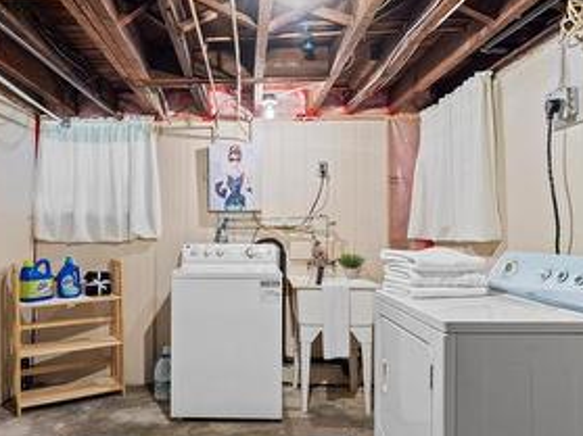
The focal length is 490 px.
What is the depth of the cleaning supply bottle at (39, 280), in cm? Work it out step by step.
Opposite edges: (36, 259), (36, 301)
Actual span ≈ 28.5 cm
Span in pixels = 301 − 259 = 42 px
Distance from the camera = focal length × actual span / span in pixels = 490 × 28.5 / 42 = 332.5 cm
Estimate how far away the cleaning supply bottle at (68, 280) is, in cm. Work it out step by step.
Opposite edges: (67, 256), (69, 298)
Actual span ≈ 30.0 cm
Span in pixels = √((69 − 67)² + (298 − 256)²) = 42 px
Distance from the camera = focal length × actual span / span in pixels = 490 × 30.0 / 42 = 350.0 cm
